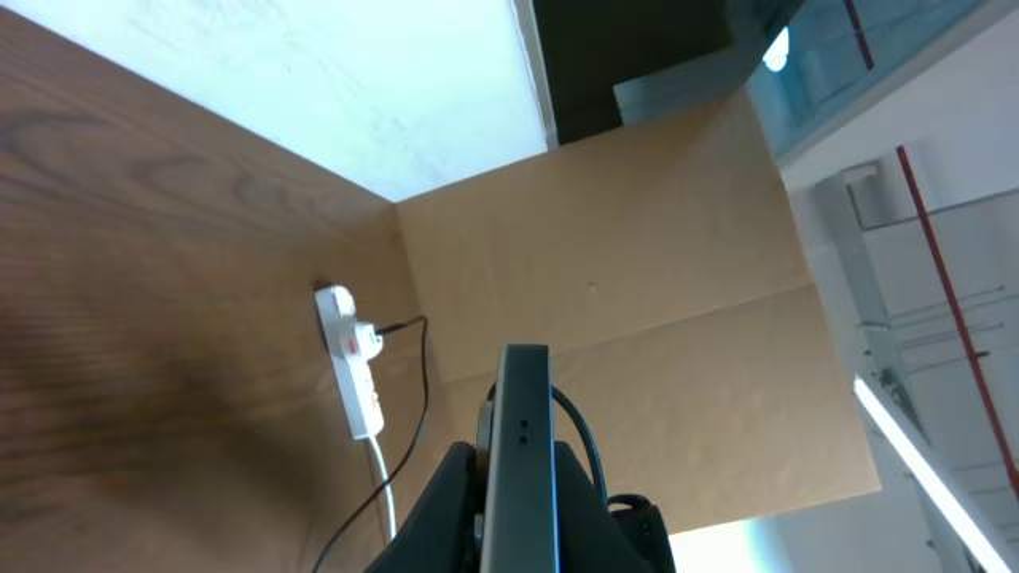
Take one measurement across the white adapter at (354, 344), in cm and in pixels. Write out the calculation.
True size ~ 20.5 cm
Endpoints: (338, 287), (380, 431)
Size in the image = sqrt((380 - 338)**2 + (431 - 287)**2) = 150 px
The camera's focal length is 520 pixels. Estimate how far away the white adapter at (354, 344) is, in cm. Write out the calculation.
Distance from the camera = focal length * true size / size in the image = 520 * 20.5 / 150 = 71.1 cm
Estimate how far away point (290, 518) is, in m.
0.516
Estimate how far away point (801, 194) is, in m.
3.161
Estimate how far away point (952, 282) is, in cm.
256.6
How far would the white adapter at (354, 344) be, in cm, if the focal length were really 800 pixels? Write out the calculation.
Distance from the camera = focal length * true size / size in the image = 800 * 20.5 / 150 = 109.3 cm
